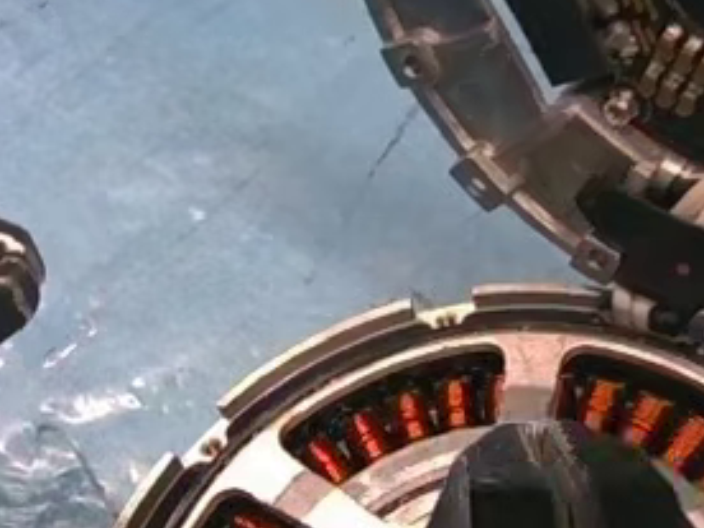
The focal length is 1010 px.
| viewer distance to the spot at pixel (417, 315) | 0.133m |
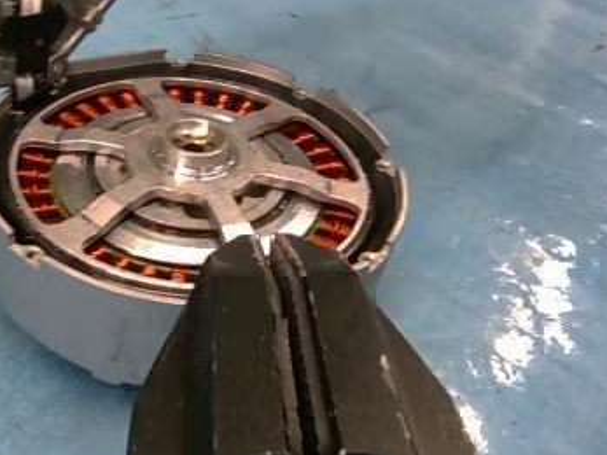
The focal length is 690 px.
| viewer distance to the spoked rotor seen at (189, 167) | 0.141m |
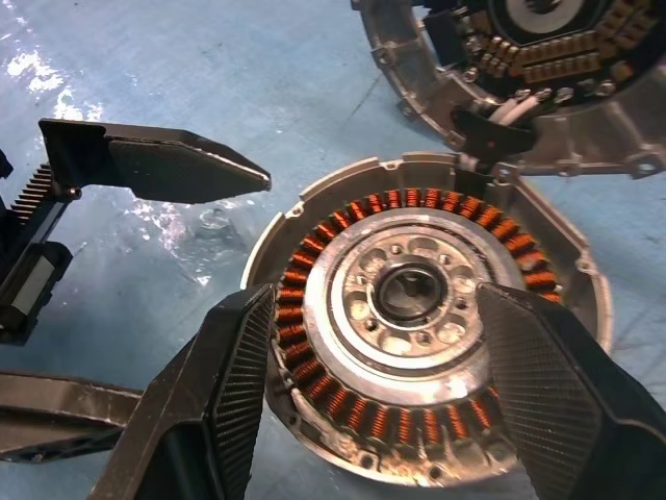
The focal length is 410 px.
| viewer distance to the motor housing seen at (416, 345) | 0.106m |
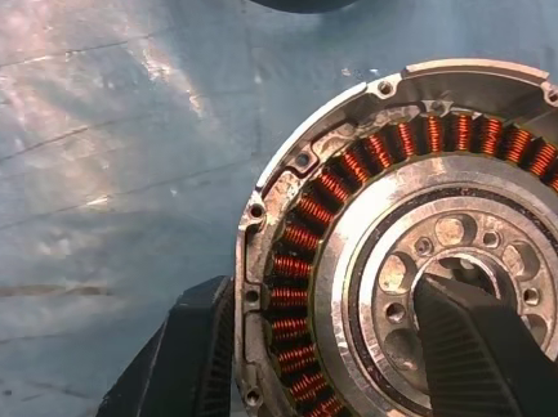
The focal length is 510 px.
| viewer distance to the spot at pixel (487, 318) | 0.079m |
